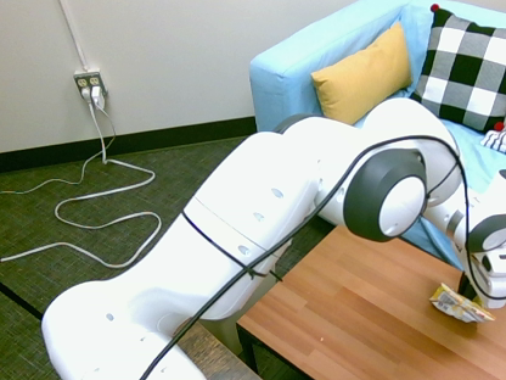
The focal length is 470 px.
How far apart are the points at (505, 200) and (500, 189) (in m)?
0.02
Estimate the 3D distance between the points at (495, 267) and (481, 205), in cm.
14.0
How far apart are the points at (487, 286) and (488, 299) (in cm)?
2.5
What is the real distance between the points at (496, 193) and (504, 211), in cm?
3.4
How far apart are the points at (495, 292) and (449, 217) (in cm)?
19.0
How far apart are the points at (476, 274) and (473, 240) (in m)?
0.19
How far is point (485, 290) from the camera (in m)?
0.94
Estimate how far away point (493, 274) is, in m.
0.89
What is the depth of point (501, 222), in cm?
81.0
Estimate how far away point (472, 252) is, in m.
0.84
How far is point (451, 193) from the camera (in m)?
0.64
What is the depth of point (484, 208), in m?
0.81
